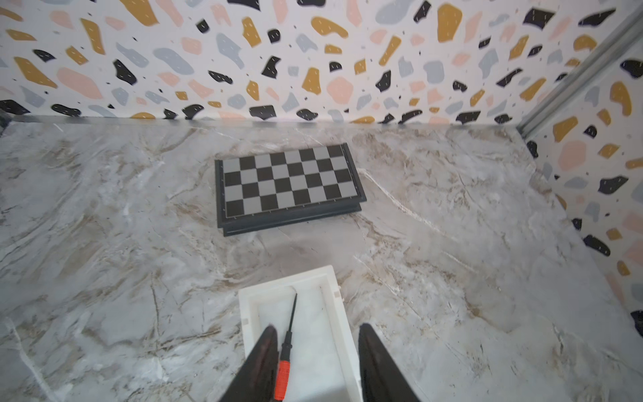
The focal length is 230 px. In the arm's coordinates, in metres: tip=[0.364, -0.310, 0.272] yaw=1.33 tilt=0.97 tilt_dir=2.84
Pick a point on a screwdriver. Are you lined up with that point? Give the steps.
Screwdriver: at (284, 359)
Spot straight below the gripper: (297, 342)
Gap right in the image ≈ -0.017 m
Gap up in the image ≈ -0.019 m
Image right, in the arm's axes = (cos(yaw), sin(yaw)) = (cos(1.33), sin(1.33)) = (0.238, 0.971)
Image up, in the arm's axes = (-sin(yaw), cos(yaw)) = (-0.971, 0.238)
Move = gap right × image right + gap up × image up = -0.017 × (0.238, 0.971) + (-0.019) × (-0.971, 0.238) = (0.014, -0.021) m
New position = tip + move = (0.364, -0.310) + (0.014, -0.021) = (0.378, -0.331) m
Distance to move = √(0.014² + (-0.021)²) = 0.025 m
Lined up (within 0.02 m)? 0.025 ≥ 0.02, so no
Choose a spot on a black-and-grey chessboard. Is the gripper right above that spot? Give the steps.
Black-and-grey chessboard: at (286, 187)
Spot straight below the gripper: (297, 342)
Gap right in the image ≈ -0.028 m
Gap up in the image ≈ 0.215 m
Image right, in the arm's axes = (cos(yaw), sin(yaw)) = (cos(1.33), sin(1.33)) = (0.238, 0.971)
Image up, in the arm's axes = (-sin(yaw), cos(yaw)) = (-0.971, 0.238)
Move = gap right × image right + gap up × image up = -0.028 × (0.238, 0.971) + 0.215 × (-0.971, 0.238) = (-0.215, 0.024) m
New position = tip + move = (0.364, -0.310) + (-0.215, 0.024) = (0.149, -0.286) m
Distance to move = √((-0.215)² + 0.024²) = 0.216 m
Lined up (within 0.02 m)? 0.216 ≥ 0.02, so no
